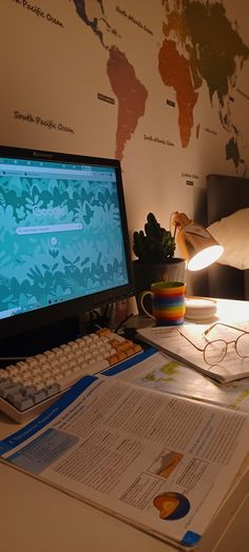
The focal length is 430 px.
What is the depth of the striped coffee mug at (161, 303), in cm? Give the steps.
Edges: (140, 303), (185, 303)
True size ~ 11.0 cm
Apparent size = 185 - 140 = 45 px
Distance = focal length * true size / apparent size = 430 * 11.0 / 45 = 105.1 cm
